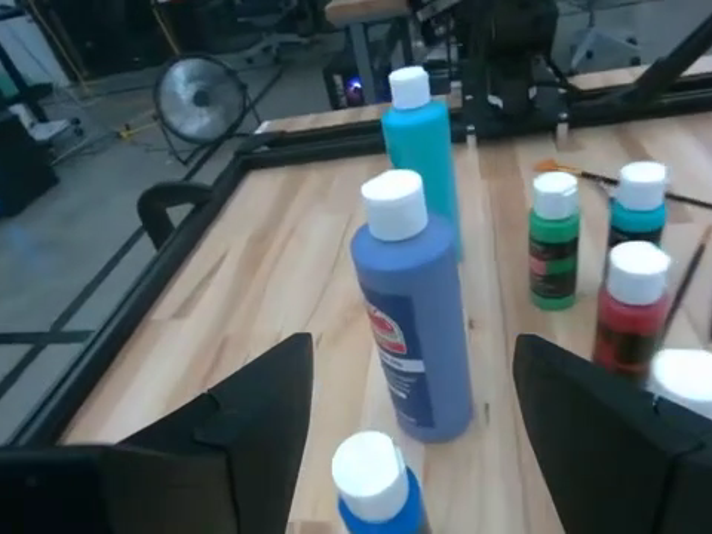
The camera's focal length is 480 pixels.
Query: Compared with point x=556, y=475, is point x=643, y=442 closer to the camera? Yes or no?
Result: yes
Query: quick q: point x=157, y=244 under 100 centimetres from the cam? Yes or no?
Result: yes
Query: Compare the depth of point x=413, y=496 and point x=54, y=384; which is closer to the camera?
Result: point x=413, y=496
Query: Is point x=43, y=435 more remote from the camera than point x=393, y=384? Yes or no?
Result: yes
